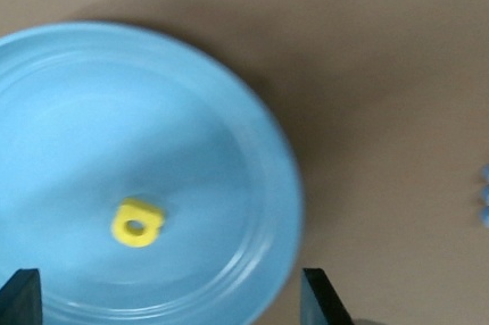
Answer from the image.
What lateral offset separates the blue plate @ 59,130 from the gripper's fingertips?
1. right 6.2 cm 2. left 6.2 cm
2. left 6.2 cm
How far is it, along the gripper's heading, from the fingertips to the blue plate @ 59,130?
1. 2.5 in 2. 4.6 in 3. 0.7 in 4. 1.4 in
1. 2.5 in
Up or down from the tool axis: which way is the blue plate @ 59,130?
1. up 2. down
1. up
